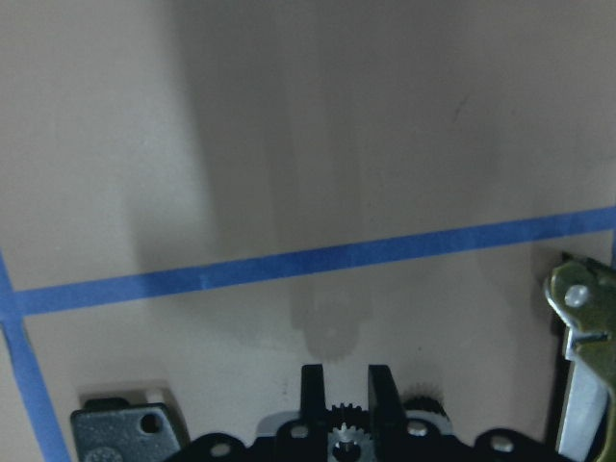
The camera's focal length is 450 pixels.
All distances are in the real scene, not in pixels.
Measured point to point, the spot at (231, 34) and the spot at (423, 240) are 10.1 cm apart.
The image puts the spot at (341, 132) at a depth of 15.8 cm.
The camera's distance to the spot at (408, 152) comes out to 16.3 cm.
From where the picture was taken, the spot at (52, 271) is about 16.0 cm away.
